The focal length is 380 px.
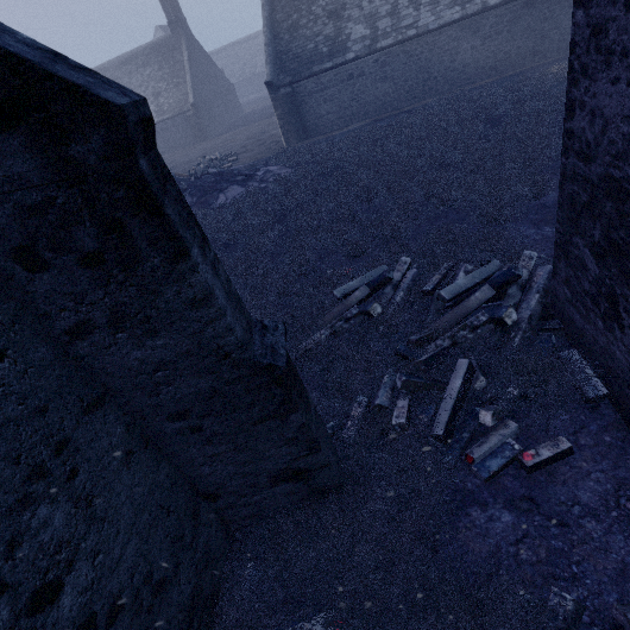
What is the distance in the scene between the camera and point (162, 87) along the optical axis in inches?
1517

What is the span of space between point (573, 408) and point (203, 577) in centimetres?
413

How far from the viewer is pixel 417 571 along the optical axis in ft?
10.4

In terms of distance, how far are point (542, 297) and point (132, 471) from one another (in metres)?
5.38

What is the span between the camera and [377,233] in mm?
8857

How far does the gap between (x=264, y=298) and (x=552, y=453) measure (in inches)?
230

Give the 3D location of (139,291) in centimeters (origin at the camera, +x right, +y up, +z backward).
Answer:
(-110, 14, -238)

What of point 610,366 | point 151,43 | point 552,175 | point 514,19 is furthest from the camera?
point 151,43

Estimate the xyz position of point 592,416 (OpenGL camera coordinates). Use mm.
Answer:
(3047, -1129, -4139)

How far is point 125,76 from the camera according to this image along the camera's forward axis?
132ft

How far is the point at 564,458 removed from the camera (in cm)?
384

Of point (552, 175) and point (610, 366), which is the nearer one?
point (610, 366)

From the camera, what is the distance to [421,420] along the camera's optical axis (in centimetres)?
439

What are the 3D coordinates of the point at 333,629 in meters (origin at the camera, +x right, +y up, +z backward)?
(0.16, -2.65, -3.03)

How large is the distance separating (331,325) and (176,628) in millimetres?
4278

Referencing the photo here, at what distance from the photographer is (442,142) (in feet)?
41.3

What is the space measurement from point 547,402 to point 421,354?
1.49 m

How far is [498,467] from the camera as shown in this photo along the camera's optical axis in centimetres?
390

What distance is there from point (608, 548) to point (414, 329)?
3.36m

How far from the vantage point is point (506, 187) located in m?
8.47

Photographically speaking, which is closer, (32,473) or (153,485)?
(32,473)

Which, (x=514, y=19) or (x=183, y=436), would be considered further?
(x=514, y=19)

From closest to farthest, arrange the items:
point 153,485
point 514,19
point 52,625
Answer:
point 52,625 → point 153,485 → point 514,19
